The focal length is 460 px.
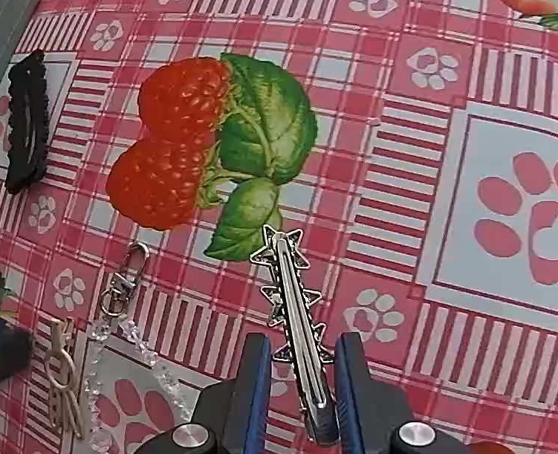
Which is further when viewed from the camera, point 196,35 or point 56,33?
point 56,33

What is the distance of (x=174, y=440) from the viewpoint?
0.257ft

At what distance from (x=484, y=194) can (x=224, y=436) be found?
116 millimetres

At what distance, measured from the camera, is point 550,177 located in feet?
0.457

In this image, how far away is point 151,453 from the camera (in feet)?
0.243

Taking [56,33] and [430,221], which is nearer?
[430,221]

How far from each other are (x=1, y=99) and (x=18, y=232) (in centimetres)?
8.7

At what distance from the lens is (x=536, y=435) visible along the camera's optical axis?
0.127m

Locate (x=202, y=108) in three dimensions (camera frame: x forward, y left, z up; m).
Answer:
(0.183, 0.032, 0.049)

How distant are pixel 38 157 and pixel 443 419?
20.4 centimetres

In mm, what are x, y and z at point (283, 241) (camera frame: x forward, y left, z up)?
(133, -1, -4)

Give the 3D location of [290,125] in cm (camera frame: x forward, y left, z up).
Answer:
(17.0, -0.4, 3.8)

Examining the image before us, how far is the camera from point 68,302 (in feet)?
0.613

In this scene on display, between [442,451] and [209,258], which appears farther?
[209,258]

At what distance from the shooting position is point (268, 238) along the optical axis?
134 mm

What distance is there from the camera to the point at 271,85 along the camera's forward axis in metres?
0.175

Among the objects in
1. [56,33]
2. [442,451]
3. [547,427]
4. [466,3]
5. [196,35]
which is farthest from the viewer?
[56,33]

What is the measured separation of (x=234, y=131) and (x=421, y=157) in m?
0.072

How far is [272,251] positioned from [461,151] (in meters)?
0.077

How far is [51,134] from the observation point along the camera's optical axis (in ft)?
0.679

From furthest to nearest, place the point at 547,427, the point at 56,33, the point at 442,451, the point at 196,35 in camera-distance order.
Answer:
the point at 56,33
the point at 196,35
the point at 547,427
the point at 442,451

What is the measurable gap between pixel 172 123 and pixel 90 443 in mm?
144

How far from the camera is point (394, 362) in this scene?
0.479ft
